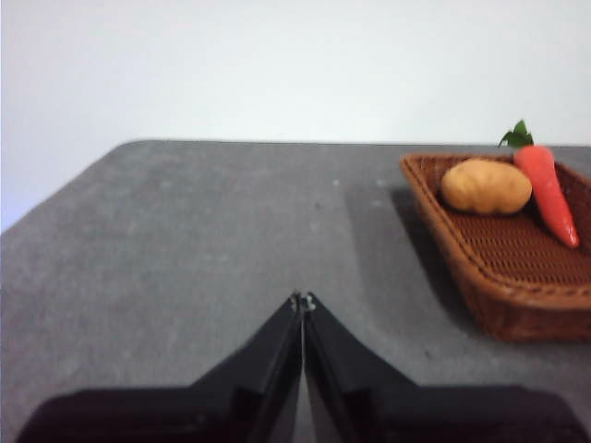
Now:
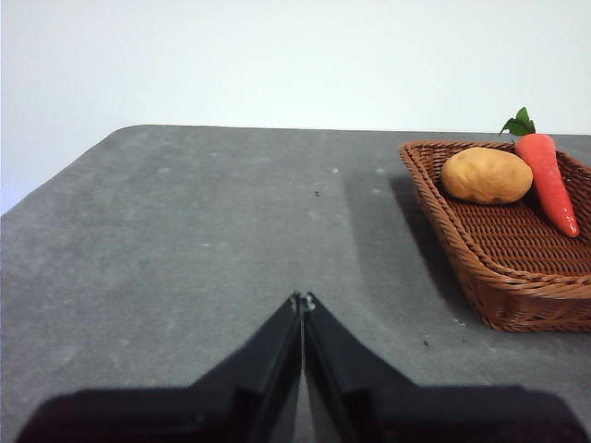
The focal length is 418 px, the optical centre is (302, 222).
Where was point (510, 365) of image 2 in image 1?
[512, 376]
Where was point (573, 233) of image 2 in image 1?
[573, 243]
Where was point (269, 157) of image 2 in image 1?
[269, 170]
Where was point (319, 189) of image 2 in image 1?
[320, 201]
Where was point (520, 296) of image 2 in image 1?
[520, 307]
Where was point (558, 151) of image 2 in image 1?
[556, 163]
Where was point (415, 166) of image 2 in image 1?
[414, 178]
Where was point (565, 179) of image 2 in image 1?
[564, 190]
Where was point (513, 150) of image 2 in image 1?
[512, 162]
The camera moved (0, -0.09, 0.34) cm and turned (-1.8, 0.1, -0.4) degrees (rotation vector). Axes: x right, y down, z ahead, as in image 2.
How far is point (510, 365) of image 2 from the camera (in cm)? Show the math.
Match in image 1: (512, 376)
Lens distortion: small
With the camera's turn undone = (512, 376) rotated by (1.8, -0.1, 0.4) degrees = (508, 363)
Shift in x = 508 - 510 = -2 px, too small to triangulate
Estimated depth ≈ 28.2 cm
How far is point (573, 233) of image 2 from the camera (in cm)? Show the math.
Match in image 1: (573, 243)
Lens distortion: small
With the camera's turn undone = (573, 243) rotated by (1.8, -0.1, 0.4) degrees = (572, 232)
Shift in x = 572 - 573 = -1 px, too small to triangulate
Estimated depth ≈ 40.5 cm
